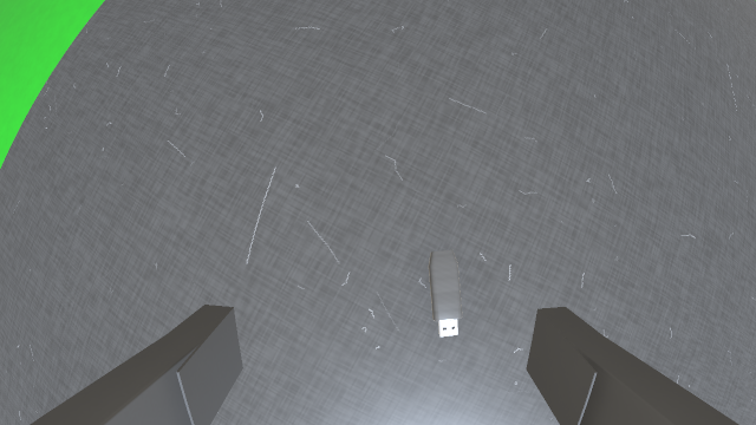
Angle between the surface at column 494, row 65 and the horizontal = 0 degrees
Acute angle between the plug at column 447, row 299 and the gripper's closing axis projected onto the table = 85 degrees
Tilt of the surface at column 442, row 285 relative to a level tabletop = 0 degrees
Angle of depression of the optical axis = 79 degrees
